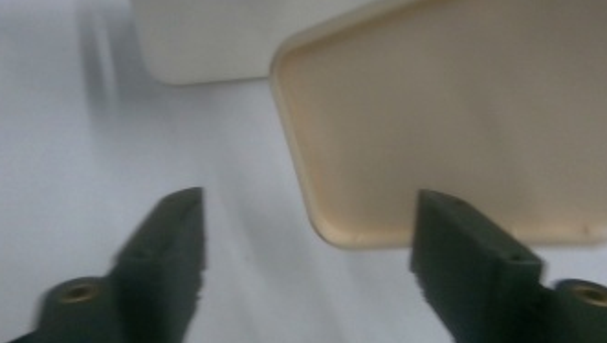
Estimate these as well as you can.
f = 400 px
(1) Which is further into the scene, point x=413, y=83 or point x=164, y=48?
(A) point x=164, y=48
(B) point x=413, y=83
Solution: (A) point x=164, y=48
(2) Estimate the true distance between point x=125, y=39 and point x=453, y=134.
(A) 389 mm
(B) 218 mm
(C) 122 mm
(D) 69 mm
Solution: (B) 218 mm
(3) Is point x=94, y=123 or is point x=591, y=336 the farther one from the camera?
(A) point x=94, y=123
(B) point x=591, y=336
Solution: (A) point x=94, y=123
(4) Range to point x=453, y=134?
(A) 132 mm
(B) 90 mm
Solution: (A) 132 mm
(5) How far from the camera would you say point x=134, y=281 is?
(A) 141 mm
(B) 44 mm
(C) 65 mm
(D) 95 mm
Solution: (C) 65 mm
